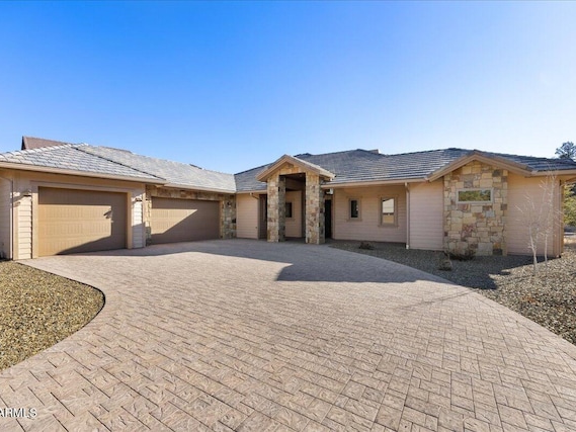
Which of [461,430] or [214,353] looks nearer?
[461,430]

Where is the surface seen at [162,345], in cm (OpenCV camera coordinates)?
(-158, 163, 329)

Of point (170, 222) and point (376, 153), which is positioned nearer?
point (170, 222)

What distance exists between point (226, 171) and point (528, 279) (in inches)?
785

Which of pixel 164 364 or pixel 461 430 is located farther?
pixel 164 364

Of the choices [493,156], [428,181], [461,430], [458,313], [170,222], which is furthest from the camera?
[170,222]

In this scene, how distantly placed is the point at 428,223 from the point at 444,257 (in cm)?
244

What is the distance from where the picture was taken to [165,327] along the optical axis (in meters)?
3.83

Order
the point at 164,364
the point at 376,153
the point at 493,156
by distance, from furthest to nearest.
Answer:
the point at 376,153, the point at 493,156, the point at 164,364

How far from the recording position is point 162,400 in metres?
2.30

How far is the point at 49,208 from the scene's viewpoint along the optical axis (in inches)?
384

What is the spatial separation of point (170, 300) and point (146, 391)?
275 centimetres

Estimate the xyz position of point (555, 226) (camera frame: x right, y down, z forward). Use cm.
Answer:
(1021, 38, 1002)

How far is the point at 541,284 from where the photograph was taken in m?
6.29

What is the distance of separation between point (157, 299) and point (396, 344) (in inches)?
168

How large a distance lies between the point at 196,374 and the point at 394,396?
75.7 inches

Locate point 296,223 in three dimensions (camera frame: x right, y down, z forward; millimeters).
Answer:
(549, 492, 18314)

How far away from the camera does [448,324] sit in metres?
4.03

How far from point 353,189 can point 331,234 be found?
3193 mm

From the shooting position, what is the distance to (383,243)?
1459 centimetres

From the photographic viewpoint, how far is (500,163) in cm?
1007

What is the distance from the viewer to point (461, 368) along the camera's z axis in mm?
2828

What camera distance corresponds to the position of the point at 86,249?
421 inches
